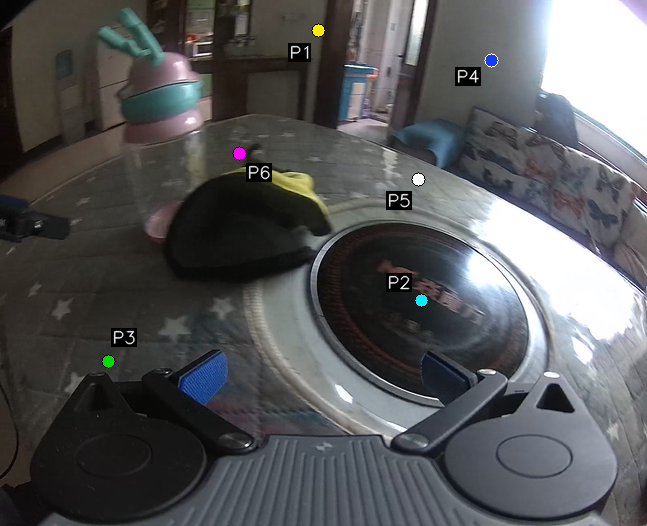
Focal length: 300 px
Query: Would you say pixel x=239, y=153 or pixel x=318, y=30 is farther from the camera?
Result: pixel x=318, y=30
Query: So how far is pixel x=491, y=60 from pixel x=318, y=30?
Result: 1416 mm
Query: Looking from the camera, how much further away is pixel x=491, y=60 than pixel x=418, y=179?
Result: 848 mm
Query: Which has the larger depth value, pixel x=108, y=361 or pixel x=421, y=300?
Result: pixel x=421, y=300
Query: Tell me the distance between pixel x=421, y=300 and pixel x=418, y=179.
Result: 340 mm
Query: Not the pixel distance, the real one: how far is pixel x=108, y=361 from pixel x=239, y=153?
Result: 488 mm
